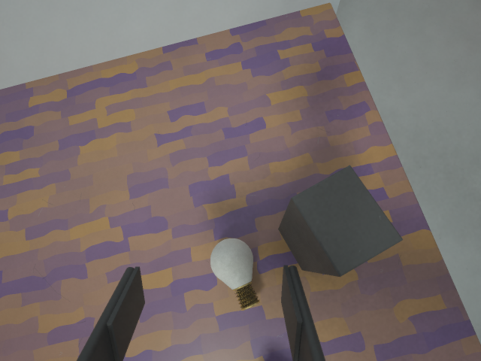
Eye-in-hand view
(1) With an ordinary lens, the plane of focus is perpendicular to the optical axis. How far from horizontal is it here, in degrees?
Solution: 17°
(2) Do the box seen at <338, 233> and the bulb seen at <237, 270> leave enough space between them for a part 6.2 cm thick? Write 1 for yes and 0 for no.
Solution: 0
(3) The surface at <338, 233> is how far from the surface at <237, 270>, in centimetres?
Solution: 11.2 cm
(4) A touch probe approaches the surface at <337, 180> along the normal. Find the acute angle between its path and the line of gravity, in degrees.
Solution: 0°
